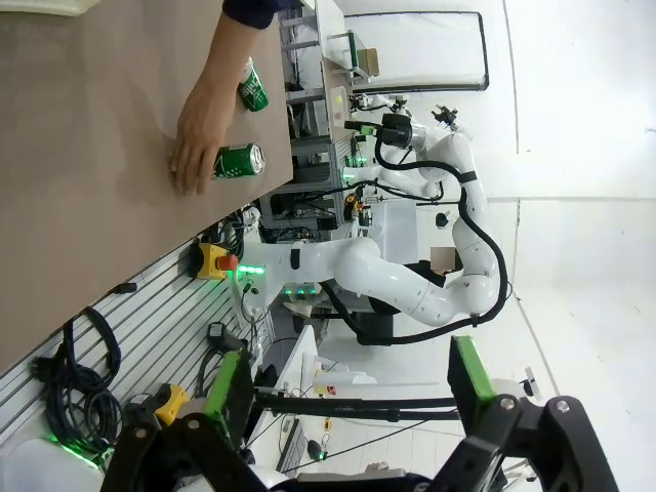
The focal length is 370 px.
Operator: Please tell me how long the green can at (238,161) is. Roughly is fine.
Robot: 8 centimetres
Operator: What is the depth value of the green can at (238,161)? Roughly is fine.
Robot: 54 centimetres
